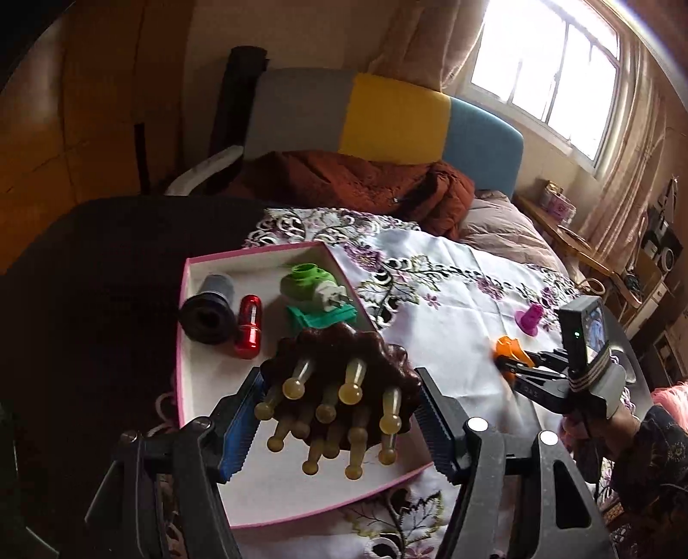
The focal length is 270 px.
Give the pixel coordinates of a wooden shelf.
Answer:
(571, 244)

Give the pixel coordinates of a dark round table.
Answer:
(86, 280)

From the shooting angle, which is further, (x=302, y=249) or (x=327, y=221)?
(x=327, y=221)

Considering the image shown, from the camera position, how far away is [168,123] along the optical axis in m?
0.865

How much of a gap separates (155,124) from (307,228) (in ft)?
3.549

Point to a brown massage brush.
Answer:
(344, 387)

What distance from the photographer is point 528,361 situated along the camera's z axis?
27.3 centimetres

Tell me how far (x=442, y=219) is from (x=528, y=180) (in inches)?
38.20

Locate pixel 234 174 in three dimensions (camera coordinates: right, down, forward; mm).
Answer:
(-416, -510, 925)

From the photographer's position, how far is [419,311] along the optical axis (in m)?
0.328

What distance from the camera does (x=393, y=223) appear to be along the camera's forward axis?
504 millimetres

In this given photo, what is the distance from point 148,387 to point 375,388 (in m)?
0.235

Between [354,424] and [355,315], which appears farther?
[355,315]

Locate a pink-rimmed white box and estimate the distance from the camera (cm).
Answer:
(258,495), 15.7 cm

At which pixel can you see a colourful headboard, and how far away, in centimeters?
[387, 116], 77.8 centimeters

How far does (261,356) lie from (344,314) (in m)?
0.092

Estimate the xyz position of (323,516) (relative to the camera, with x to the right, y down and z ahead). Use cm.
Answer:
(-1.1, 16.5, 15.2)

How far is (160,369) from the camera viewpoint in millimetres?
217

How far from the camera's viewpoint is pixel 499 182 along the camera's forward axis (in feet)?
2.834

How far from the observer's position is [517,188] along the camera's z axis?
3.641 ft

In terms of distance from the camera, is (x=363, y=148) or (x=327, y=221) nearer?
(x=327, y=221)

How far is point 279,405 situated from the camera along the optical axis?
0.087 m

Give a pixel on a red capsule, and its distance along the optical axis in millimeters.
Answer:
(248, 327), 242 millimeters
